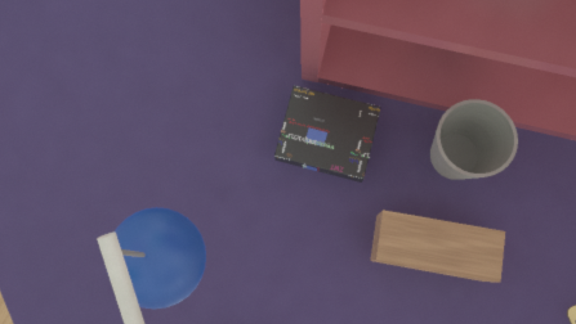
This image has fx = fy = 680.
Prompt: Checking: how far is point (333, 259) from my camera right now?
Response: It's about 26 inches away.

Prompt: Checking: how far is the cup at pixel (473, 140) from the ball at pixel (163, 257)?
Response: About 14 inches, straight-line.

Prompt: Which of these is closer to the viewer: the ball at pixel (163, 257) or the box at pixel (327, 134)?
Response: The ball.

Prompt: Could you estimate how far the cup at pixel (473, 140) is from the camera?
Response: Somewhere near 26 inches.

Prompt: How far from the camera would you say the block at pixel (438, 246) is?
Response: Looks like 24 inches.

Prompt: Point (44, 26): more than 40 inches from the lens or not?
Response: Nope

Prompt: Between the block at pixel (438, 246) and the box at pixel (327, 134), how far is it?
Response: Best guess: 6 inches.

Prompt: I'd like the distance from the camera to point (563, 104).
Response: Its depth is about 26 inches.

